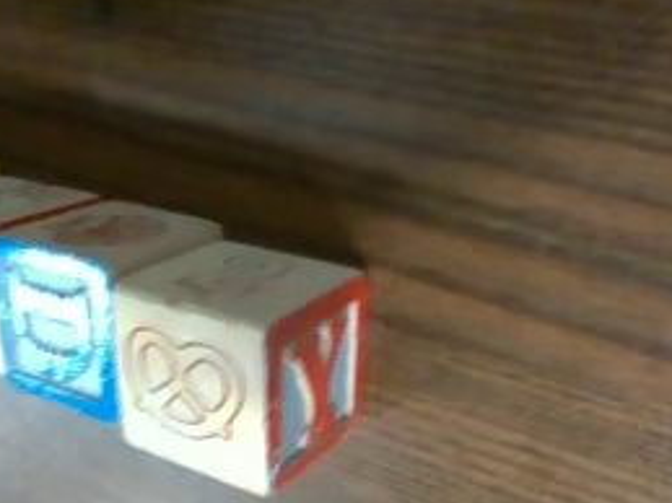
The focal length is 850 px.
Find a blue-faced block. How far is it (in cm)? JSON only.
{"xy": [60, 257], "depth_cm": 13.7}
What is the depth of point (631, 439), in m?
0.127
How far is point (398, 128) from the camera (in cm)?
13.0
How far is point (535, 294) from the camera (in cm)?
12.8
